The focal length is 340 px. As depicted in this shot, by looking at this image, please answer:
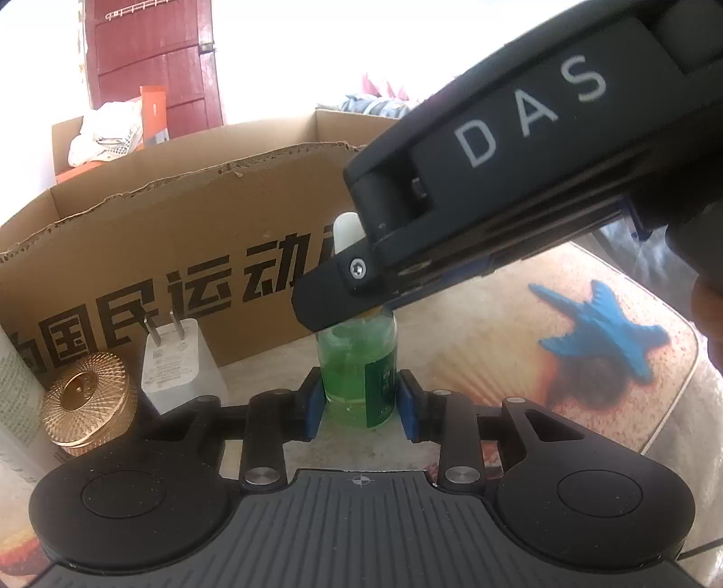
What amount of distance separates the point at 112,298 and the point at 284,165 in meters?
0.101

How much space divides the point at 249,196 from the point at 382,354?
0.087 m

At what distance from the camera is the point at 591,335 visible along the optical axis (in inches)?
7.35

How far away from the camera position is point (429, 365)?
0.584 feet

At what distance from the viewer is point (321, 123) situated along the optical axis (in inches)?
12.29

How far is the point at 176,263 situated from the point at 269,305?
0.055 meters

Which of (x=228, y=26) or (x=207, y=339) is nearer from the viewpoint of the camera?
(x=207, y=339)

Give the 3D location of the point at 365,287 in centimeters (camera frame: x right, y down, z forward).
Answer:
(0.1, -0.2, 7.6)

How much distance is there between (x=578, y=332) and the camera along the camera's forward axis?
0.191 m

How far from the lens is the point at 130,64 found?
46.61 inches

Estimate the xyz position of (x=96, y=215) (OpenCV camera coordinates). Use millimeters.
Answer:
(-109, -34, 104)

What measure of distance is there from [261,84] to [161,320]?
6.447 feet

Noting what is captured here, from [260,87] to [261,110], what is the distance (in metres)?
0.139

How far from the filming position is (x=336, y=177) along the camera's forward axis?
151 millimetres

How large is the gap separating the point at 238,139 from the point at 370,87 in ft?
2.719

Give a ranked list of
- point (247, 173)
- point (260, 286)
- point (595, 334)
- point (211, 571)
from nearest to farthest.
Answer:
point (211, 571), point (247, 173), point (260, 286), point (595, 334)

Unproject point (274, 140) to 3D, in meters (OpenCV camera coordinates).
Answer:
(-0.091, -0.162, 0.315)

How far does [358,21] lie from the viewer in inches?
61.30

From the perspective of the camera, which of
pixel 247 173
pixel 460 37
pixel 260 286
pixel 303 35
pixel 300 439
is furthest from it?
pixel 303 35

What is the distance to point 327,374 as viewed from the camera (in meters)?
0.121

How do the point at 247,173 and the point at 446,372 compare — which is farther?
the point at 446,372

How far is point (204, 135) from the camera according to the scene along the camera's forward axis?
0.277m

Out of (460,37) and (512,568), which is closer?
(512,568)
